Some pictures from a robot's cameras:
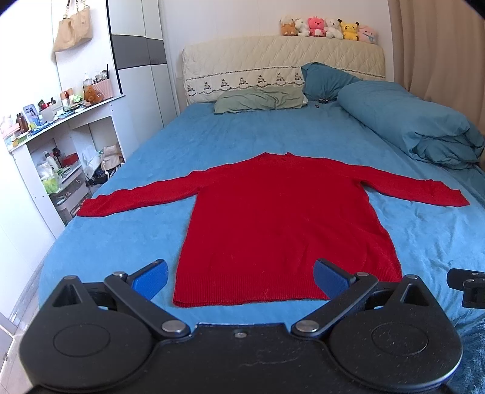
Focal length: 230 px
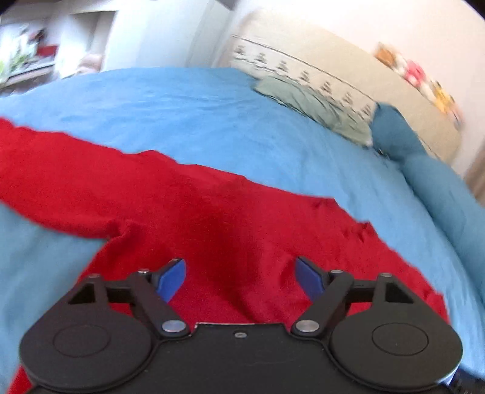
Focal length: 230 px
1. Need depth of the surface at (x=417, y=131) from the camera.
108.7 centimetres
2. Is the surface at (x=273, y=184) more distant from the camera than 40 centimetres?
no
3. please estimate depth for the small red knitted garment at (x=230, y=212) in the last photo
23.9 centimetres
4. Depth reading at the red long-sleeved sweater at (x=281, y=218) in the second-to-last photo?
49.6 centimetres
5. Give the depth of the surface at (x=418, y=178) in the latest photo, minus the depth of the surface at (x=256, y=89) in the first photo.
-74.8 centimetres
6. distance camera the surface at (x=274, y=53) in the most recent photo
117.9 centimetres
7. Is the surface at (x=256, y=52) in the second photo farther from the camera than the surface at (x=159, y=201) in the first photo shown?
yes
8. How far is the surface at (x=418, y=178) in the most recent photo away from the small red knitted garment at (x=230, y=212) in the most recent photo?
95.3 centimetres
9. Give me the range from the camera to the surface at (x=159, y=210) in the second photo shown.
19.9 centimetres
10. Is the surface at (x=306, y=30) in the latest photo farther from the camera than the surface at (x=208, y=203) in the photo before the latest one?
yes
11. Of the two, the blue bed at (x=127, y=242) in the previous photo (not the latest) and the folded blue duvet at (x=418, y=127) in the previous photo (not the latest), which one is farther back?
the folded blue duvet
